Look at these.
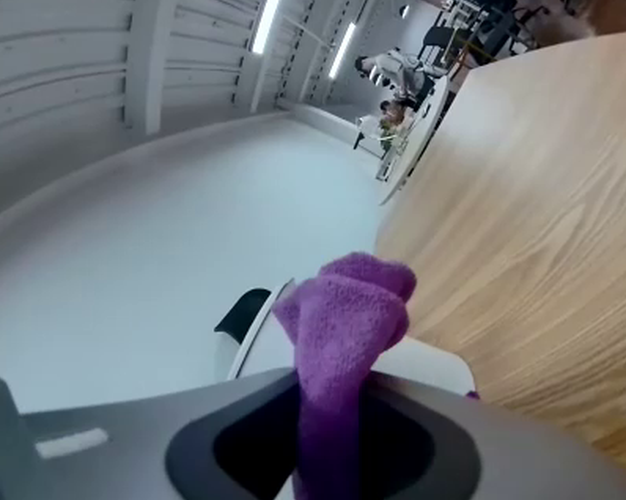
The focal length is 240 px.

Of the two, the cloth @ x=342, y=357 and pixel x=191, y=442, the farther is the cloth @ x=342, y=357.
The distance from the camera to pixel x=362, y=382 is 83 mm.
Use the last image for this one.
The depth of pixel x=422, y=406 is 62 mm.
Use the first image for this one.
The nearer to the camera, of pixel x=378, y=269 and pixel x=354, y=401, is pixel x=354, y=401.
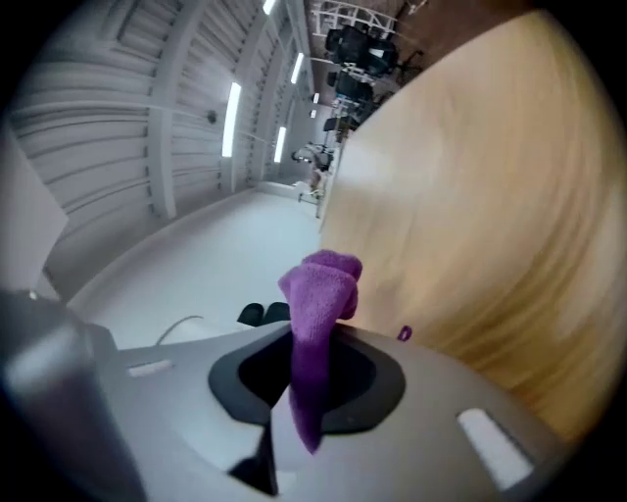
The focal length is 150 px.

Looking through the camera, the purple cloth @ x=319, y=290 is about 91 mm away.
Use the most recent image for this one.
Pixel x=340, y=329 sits 88 mm from the camera.
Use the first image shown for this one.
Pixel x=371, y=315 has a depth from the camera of 87 mm.
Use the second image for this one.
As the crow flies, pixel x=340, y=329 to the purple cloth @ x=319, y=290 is 30 mm.
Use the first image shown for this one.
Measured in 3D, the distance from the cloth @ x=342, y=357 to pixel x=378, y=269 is 41 mm.
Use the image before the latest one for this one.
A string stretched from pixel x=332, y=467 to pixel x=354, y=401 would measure 34 mm.
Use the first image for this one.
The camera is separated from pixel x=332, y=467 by 77 mm.
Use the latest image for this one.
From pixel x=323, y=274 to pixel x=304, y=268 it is 13 mm.
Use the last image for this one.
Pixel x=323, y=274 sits 94 mm from the camera.
